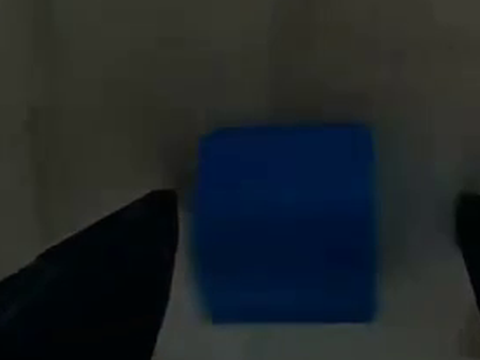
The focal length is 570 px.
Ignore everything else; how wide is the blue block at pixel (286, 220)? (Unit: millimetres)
31 millimetres.
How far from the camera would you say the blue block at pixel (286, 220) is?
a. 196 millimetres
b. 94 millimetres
b. 94 millimetres
